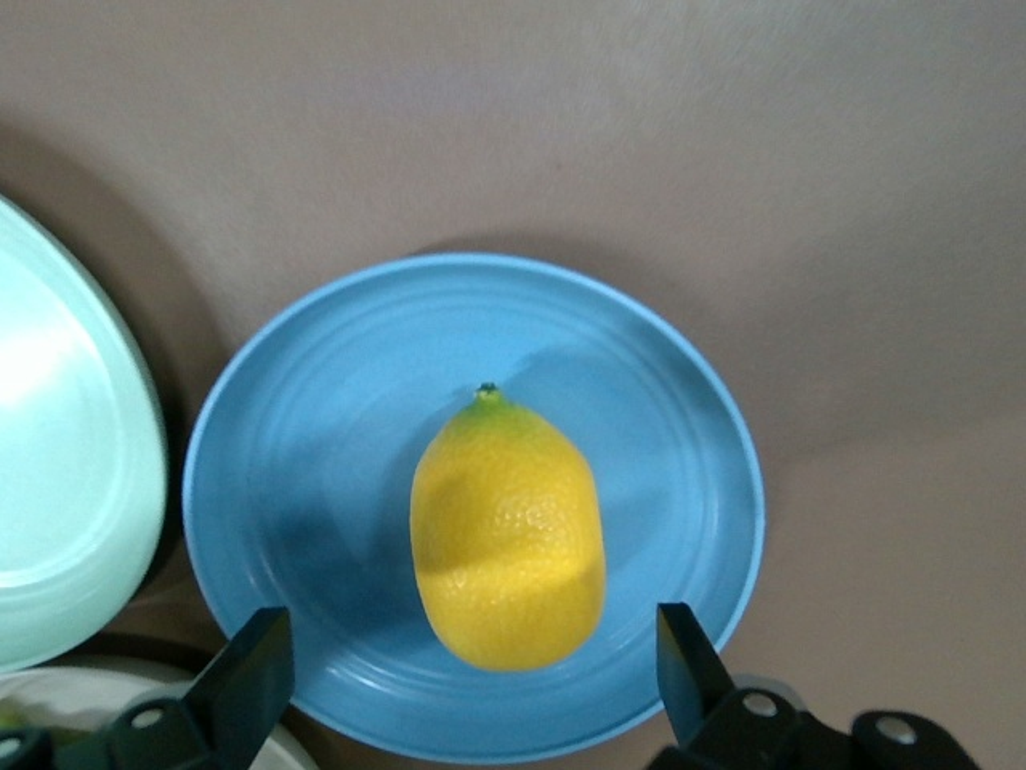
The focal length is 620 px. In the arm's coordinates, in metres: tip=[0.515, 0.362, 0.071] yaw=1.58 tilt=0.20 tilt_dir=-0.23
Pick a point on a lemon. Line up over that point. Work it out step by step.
Lemon: pixel (504, 501)
Where the gripper would land: (479, 593)
Gap right in the image ≈ 0.006 m
Gap up in the image ≈ 0.025 m
Image right, in the arm's axes = (cos(yaw), sin(yaw)) = (cos(1.58), sin(1.58)) = (-0.009, 1.000)
Image up, in the arm's axes = (-sin(yaw), cos(yaw)) = (-1.000, -0.009)
Move = gap right × image right + gap up × image up = 0.006 × (-0.009, 1.000) + 0.025 × (-1.000, -0.009) = (-0.025, 0.006) m
Goal = tip + move = (0.515, 0.362) + (-0.025, 0.006) = (0.490, 0.368) m
Distance to move = √((-0.025)² + 0.006²) = 0.026 m
Lined up already (within 0.02 m)? 0.026 ≥ 0.02, so no
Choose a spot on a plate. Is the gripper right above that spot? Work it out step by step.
Plate: pixel (323, 416)
Where the gripper would land: (479, 593)
Gap right in the image ≈ -0.058 m
Gap up in the image ≈ 0.035 m
Image right, in the arm's axes = (cos(yaw), sin(yaw)) = (cos(1.58), sin(1.58)) = (-0.009, 1.000)
Image up, in the arm's axes = (-sin(yaw), cos(yaw)) = (-1.000, -0.009)
Move = gap right × image right + gap up × image up = -0.058 × (-0.009, 1.000) + 0.035 × (-1.000, -0.009) = (-0.034, -0.058) m
Goal = tip + move = (0.515, 0.362) + (-0.034, -0.058) = (0.481, 0.304) m
Distance to move = √((-0.034)² + (-0.058)²) = 0.067 m
Lined up (within 0.02 m)? 0.067 ≥ 0.02, so no
